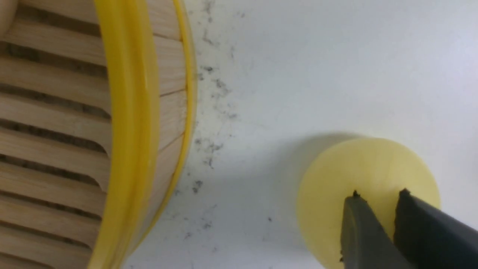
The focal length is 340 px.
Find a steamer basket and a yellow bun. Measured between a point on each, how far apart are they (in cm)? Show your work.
Steamer basket: pixel (98, 64), depth ≈ 11.8 cm
Yellow bun: pixel (371, 165), depth ≈ 12.1 cm
Difference in the image plane ≈ 10.2 cm
Depth difference = 12.1 − 11.8 = 0.3 cm
Distance = √(difference in the image plane² + depth difference²) = √(10.2² + 0.3²) = 10.2 cm
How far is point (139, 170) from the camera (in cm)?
8.7
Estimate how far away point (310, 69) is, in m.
0.142
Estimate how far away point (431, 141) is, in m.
0.143
